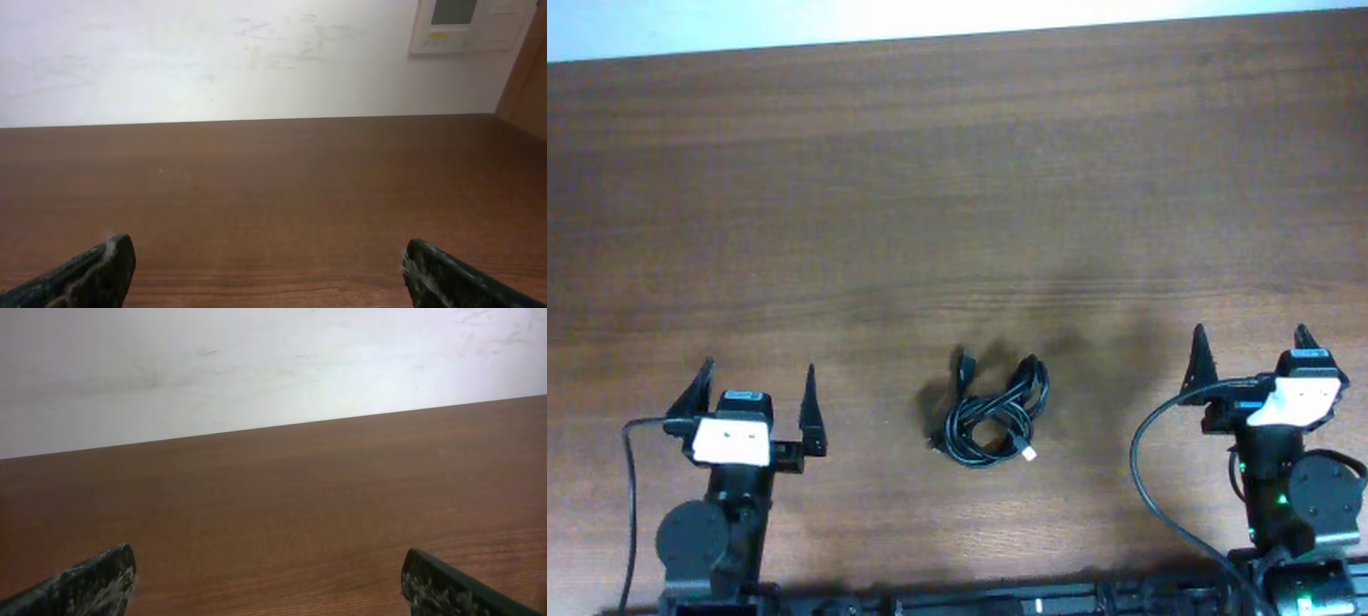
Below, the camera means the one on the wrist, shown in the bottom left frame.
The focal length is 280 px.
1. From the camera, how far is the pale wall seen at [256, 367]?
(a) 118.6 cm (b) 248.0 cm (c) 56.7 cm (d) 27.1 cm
c
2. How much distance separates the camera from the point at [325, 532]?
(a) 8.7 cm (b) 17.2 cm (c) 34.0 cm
c
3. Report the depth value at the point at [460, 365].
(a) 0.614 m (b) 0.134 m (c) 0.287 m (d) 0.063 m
a
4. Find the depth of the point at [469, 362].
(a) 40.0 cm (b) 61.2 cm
b
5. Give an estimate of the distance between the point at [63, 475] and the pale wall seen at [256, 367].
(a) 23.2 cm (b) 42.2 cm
b
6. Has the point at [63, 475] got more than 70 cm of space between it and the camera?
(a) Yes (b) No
b
